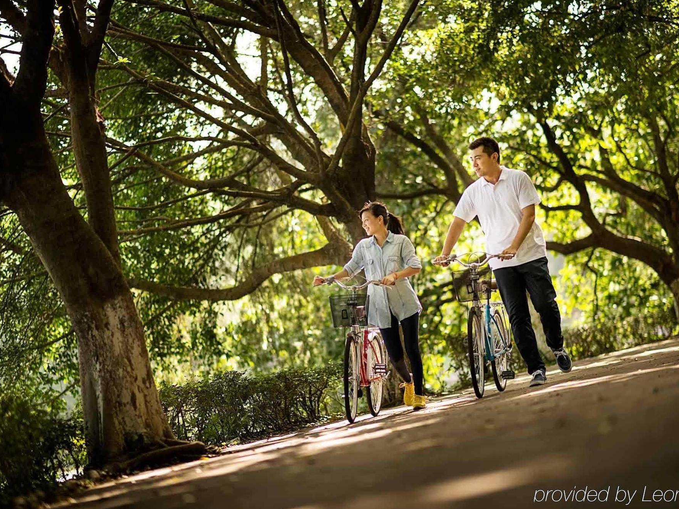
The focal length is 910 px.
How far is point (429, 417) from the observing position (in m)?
8.19

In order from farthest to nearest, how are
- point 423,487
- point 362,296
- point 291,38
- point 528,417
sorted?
point 291,38, point 362,296, point 528,417, point 423,487

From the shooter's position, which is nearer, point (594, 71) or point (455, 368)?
point (594, 71)

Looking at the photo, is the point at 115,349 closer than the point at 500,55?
Yes

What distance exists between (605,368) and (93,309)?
5888 millimetres

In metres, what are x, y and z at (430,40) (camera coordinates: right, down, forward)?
(1.65, -3.89, 16.59)

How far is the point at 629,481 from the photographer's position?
339 centimetres

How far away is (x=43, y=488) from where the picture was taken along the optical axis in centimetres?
666

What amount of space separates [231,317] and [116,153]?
8.28 m

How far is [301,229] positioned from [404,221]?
384cm

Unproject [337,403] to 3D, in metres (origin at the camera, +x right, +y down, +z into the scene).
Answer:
(-0.03, 2.31, 14.22)

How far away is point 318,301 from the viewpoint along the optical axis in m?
25.0

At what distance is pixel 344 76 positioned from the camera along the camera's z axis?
19.0 meters

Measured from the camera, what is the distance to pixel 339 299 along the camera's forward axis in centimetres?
988

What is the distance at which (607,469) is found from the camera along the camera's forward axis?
3.67 m

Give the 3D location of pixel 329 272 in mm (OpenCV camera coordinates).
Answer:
(-315, 550, 27835)

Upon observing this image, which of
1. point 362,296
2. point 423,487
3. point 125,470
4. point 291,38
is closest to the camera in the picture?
point 423,487

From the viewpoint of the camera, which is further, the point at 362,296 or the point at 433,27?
the point at 433,27

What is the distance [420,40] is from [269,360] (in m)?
10.9

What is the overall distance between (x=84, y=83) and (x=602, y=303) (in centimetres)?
2218

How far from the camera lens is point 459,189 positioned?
2248 centimetres

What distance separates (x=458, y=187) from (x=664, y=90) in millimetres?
6975

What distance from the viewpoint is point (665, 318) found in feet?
75.6
